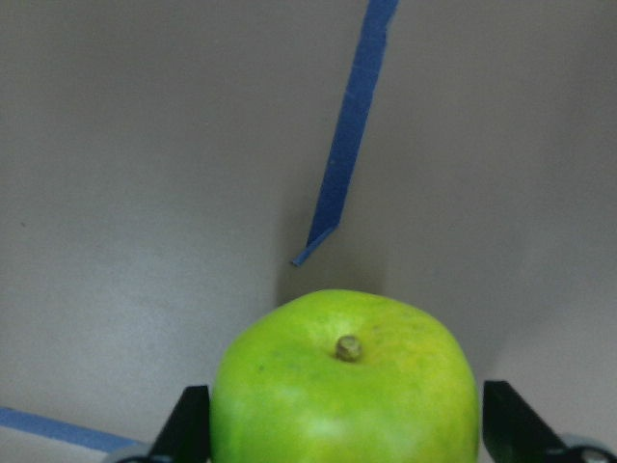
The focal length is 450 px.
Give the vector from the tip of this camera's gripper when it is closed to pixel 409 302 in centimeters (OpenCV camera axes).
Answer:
(2.6, -3.0, 1.3)

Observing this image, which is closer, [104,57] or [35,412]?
[104,57]

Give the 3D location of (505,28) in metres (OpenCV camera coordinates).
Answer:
(0.066, -0.068, 0.150)

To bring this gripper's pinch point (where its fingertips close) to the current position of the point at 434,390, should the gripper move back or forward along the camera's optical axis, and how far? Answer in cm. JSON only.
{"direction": "back", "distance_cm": 4.5}

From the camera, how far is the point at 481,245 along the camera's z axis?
167mm

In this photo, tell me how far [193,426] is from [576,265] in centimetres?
14.4

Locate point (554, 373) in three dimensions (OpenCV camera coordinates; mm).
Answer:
(96, 56, 176)

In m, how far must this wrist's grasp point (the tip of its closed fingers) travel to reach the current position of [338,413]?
0.053

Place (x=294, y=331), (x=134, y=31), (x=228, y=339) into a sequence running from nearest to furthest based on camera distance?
(x=294, y=331) → (x=134, y=31) → (x=228, y=339)

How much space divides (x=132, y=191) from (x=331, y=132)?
0.078 m

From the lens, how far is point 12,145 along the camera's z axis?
16.9cm

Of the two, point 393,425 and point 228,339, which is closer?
point 393,425

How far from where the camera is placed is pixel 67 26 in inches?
6.24

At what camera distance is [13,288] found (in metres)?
0.182

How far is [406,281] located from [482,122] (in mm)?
64

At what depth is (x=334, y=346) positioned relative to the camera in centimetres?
12.8

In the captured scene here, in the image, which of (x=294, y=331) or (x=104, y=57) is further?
(x=104, y=57)

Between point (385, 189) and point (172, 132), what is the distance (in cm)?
8.1

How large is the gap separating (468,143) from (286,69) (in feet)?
0.226

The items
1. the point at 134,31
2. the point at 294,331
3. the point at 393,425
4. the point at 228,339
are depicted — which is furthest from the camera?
the point at 228,339

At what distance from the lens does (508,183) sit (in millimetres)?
161

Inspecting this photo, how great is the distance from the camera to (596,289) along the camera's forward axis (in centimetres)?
16.8

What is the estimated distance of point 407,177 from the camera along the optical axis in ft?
0.534

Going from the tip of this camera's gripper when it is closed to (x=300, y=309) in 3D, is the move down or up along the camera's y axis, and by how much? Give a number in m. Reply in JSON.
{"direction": "up", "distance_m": 0.033}

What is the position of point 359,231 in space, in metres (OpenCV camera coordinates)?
(0.018, 0.000, 0.168)

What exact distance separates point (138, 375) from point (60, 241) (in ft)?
0.207

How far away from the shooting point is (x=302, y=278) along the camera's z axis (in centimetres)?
17.3
